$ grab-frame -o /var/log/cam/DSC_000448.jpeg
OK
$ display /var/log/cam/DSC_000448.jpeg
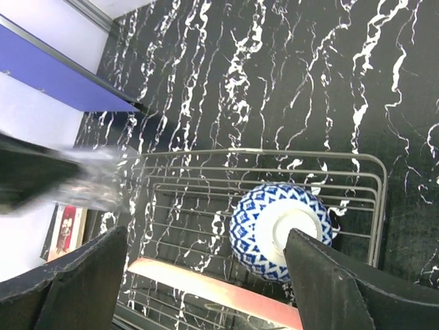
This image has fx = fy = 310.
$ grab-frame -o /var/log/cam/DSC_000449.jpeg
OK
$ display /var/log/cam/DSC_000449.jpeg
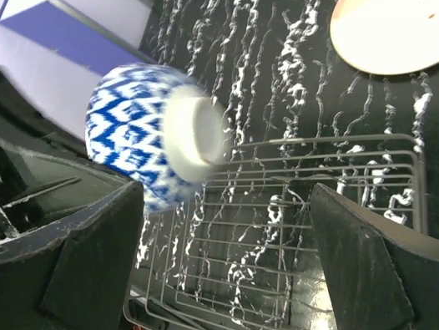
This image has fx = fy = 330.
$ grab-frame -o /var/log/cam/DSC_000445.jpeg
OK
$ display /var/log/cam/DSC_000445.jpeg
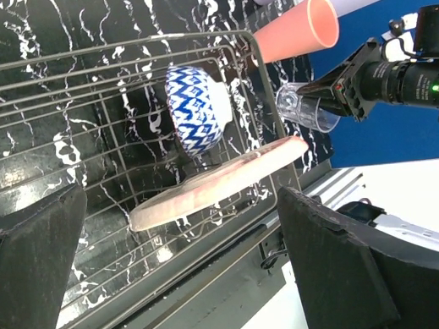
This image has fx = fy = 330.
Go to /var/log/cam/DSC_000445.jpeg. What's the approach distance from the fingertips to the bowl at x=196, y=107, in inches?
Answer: approximately 7.2 in
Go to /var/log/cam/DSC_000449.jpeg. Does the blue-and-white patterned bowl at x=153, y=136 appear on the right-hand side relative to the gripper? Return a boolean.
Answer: false
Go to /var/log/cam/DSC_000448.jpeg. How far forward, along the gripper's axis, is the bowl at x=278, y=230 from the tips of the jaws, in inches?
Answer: approximately 3.4 in
